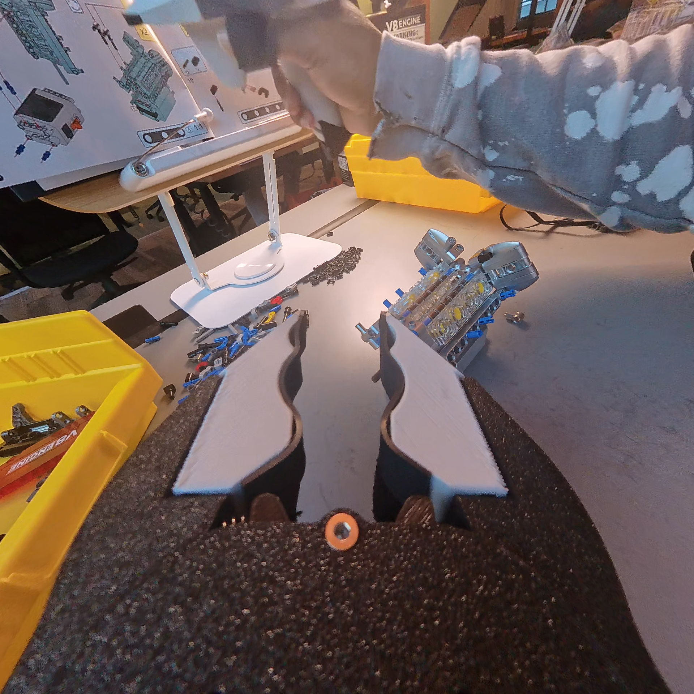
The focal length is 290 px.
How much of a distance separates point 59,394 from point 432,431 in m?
0.320

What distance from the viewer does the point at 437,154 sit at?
27.1 centimetres

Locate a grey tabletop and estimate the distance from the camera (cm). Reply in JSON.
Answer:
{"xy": [563, 432], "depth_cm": 18.6}

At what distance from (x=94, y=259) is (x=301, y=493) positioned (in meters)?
1.958

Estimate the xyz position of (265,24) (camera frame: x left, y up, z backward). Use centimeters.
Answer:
(5.5, 21.8, -19.7)

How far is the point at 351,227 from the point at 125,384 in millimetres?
398

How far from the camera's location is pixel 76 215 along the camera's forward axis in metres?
1.710

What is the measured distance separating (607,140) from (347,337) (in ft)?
0.847

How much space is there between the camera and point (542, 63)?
225mm

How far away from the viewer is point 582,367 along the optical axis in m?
0.217

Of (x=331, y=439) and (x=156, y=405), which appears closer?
(x=331, y=439)

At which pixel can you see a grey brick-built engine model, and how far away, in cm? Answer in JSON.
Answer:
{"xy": [462, 296], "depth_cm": 19.9}

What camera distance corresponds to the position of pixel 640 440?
0.570ft

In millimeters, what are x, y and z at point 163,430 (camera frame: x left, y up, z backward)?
(48, -22, -76)

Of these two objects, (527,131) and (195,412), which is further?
(527,131)

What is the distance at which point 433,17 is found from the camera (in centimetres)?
333.0

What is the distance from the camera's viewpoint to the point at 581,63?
0.217 meters

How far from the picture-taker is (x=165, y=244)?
9.626ft

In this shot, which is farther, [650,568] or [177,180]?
[177,180]
